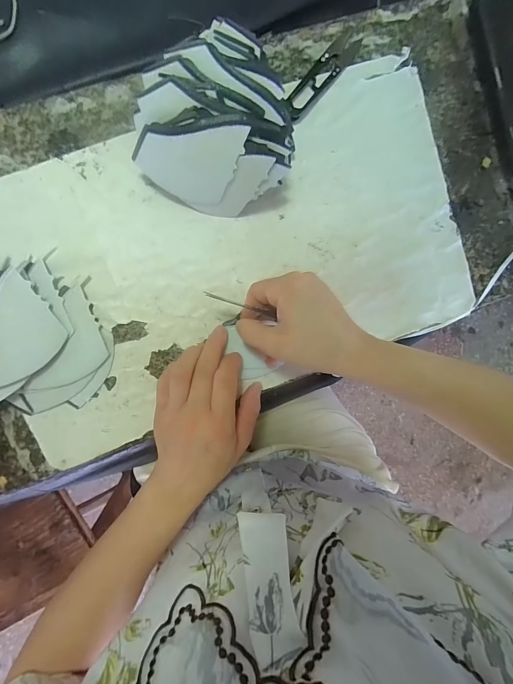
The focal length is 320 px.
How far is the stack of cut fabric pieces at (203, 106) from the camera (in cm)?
26.5
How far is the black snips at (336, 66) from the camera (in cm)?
29.5
